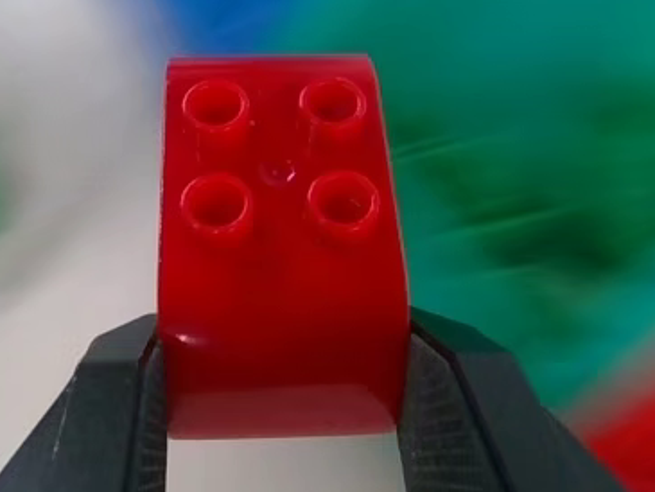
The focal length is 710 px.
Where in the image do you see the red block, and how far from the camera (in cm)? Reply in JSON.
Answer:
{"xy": [282, 245], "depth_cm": 9.0}

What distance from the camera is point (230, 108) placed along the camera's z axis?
0.100 m

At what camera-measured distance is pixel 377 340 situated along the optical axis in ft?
0.285

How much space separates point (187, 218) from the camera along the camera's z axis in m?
0.088

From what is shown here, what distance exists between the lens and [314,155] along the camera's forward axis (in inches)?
3.83

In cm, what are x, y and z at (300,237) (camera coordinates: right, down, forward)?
(-0.4, -0.1, 9.0)

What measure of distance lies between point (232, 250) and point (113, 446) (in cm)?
3.2

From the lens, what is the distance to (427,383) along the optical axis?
82 millimetres

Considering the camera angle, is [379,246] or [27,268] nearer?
[379,246]

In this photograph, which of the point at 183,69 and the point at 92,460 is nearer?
the point at 92,460

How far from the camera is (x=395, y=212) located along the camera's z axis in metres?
0.094

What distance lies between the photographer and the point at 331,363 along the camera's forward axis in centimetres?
8.7

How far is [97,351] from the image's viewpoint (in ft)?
0.254

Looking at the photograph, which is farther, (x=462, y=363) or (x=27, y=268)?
(x=27, y=268)

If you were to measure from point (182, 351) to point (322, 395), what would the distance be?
19mm

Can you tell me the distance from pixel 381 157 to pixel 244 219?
0.87 inches

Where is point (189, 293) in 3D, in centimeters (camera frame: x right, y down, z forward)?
(-1.7, 0.6, 8.5)
